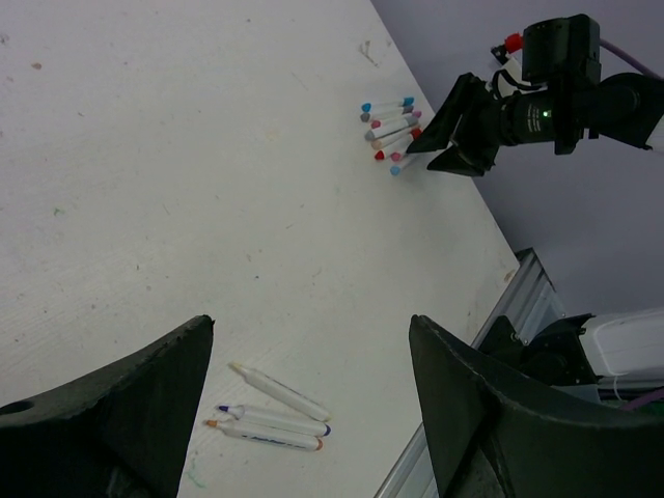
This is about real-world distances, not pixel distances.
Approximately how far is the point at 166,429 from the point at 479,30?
71.7cm

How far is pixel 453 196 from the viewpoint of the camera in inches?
25.79

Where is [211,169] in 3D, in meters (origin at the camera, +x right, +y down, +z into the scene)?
(-0.124, -0.081, 0.394)

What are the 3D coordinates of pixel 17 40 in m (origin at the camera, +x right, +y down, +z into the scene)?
(-0.256, -0.168, 0.320)

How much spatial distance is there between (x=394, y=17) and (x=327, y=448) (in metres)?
0.69

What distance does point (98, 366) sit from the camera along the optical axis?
29.1 cm

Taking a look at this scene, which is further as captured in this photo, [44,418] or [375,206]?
[375,206]

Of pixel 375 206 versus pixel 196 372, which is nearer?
pixel 196 372

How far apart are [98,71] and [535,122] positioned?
1.414 feet

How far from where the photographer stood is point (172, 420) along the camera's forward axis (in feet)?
0.36

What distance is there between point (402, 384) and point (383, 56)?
0.50m

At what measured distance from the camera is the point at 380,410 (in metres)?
0.44

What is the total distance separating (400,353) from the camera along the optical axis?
1.586 feet

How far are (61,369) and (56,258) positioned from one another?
8.0cm

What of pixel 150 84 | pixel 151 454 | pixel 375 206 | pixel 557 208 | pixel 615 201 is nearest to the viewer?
pixel 151 454

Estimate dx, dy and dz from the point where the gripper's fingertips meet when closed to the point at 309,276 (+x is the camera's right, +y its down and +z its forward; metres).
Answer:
(-0.023, 0.001, 0.284)

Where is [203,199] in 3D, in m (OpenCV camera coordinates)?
(-0.127, -0.049, 0.380)

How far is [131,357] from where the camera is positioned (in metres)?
0.10

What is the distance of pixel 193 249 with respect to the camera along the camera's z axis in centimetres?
36.1

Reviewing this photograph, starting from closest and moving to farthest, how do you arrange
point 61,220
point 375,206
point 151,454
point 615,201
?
point 151,454, point 61,220, point 375,206, point 615,201

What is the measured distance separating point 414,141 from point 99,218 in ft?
1.28

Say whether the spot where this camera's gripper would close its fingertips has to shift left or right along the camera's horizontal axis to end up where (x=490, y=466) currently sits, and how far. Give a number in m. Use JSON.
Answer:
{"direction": "right", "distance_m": 0.037}

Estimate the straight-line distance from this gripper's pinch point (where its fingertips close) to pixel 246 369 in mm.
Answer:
235

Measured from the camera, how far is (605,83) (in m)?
0.39

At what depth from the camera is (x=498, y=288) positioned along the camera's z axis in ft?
2.17

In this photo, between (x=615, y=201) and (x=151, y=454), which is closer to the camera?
(x=151, y=454)

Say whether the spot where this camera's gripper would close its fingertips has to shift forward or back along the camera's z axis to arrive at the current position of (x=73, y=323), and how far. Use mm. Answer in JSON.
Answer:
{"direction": "forward", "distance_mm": 141}
